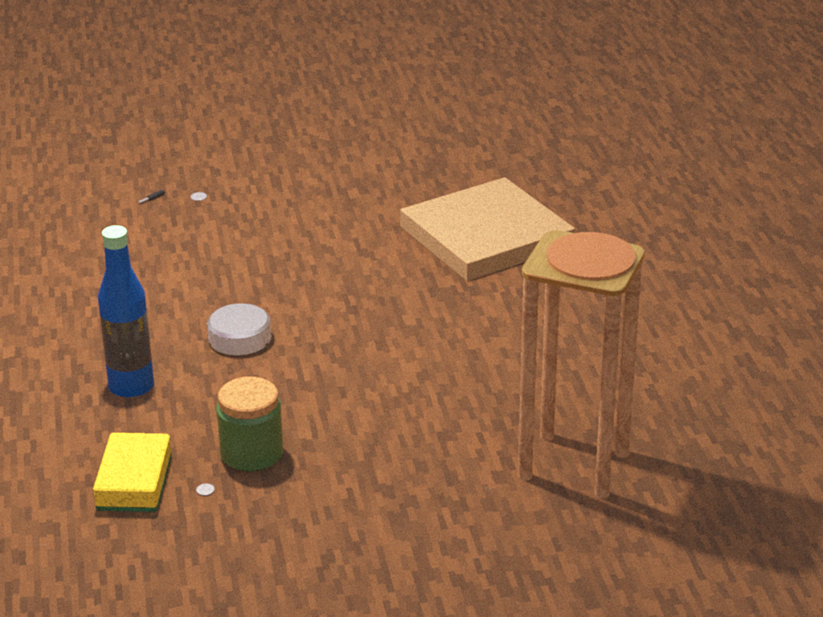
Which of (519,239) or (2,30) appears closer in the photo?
(519,239)

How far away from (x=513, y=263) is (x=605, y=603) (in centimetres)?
72.8

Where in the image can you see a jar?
[249,424]

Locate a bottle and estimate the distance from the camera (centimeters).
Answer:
(124, 320), 231.5 centimeters

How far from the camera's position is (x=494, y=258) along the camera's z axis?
2.619 metres

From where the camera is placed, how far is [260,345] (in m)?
2.458

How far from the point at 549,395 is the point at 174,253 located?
70.0cm

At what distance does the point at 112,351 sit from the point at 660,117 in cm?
112.3

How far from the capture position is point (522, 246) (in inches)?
103.84

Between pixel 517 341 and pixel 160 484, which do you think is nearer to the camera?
pixel 160 484

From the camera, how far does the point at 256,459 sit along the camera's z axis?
222.8 centimetres

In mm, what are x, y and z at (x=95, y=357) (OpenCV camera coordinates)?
(-424, 66, 2456)

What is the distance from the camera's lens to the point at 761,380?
239.8cm

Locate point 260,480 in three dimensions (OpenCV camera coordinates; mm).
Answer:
(-184, 210, 2227)

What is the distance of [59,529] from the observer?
2153 mm

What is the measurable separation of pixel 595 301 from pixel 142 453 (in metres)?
0.703

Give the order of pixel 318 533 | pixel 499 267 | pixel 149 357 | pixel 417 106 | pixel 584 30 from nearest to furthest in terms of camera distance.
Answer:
1. pixel 318 533
2. pixel 149 357
3. pixel 499 267
4. pixel 417 106
5. pixel 584 30

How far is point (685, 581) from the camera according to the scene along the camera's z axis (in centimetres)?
206.6

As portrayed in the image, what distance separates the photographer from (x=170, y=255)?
2681 millimetres
